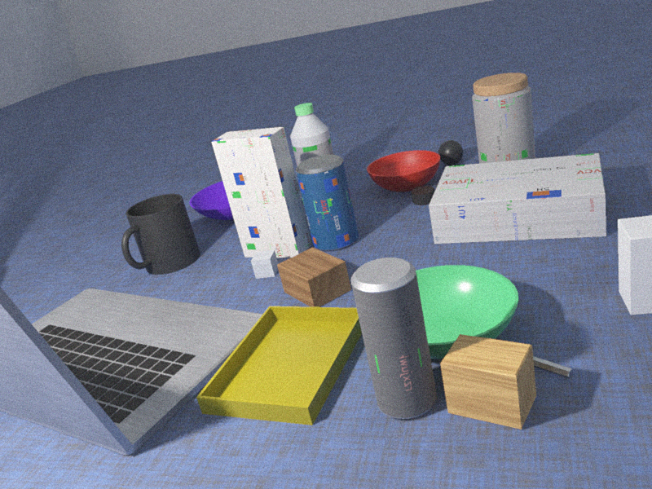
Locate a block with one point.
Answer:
(314,277)

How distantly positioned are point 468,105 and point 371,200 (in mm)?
537

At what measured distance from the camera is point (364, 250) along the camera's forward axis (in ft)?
2.830

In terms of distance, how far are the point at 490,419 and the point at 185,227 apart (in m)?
0.558

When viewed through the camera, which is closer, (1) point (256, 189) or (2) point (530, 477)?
(2) point (530, 477)

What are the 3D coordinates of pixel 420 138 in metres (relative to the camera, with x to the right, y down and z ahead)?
(0.190, -0.213, 1.279)

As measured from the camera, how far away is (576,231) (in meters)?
0.768

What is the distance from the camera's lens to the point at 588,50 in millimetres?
1689

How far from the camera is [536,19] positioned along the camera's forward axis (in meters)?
2.328

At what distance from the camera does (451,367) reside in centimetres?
51.3

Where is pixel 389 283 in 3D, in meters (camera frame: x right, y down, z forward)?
(0.049, 0.030, 0.489)

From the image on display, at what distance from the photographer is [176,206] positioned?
2.983 feet

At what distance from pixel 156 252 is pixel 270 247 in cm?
16.8

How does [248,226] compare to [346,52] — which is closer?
[248,226]

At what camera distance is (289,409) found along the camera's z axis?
56.3 centimetres

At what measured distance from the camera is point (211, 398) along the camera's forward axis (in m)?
0.595

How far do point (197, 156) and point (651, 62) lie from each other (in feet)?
3.537

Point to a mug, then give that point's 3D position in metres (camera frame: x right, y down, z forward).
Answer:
(160, 235), at (-0.236, -0.013, 0.904)

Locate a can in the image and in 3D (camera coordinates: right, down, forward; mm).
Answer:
(328, 202), at (3, -56, 846)

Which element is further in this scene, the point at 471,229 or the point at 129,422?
the point at 471,229
